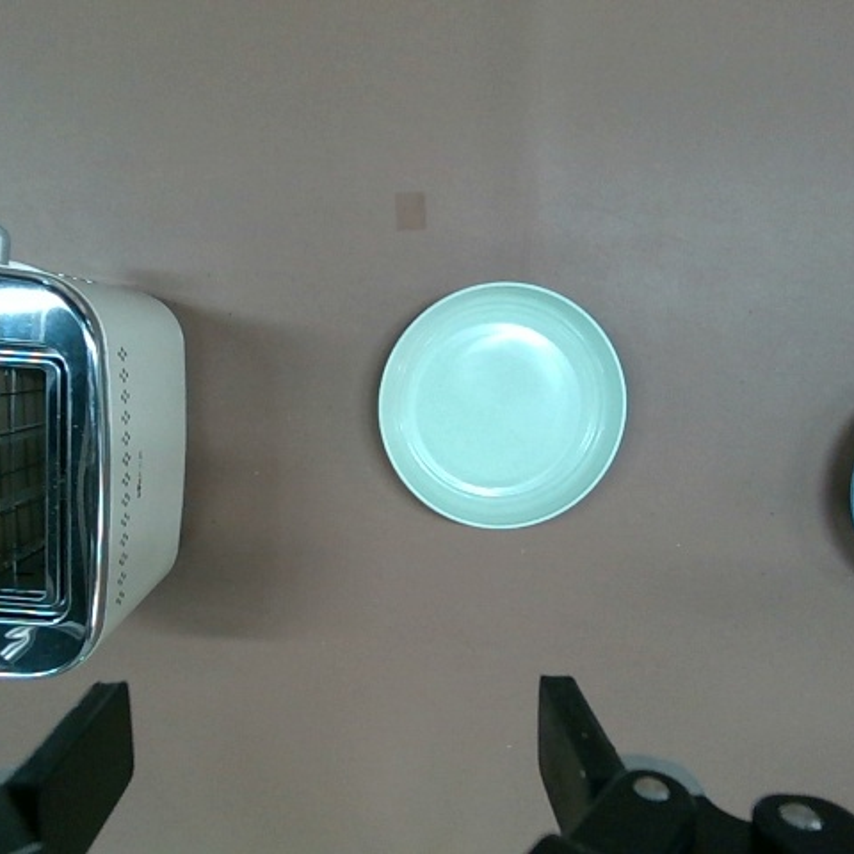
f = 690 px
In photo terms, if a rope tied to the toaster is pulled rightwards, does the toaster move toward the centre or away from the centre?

toward the centre

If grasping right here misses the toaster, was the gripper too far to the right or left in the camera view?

right

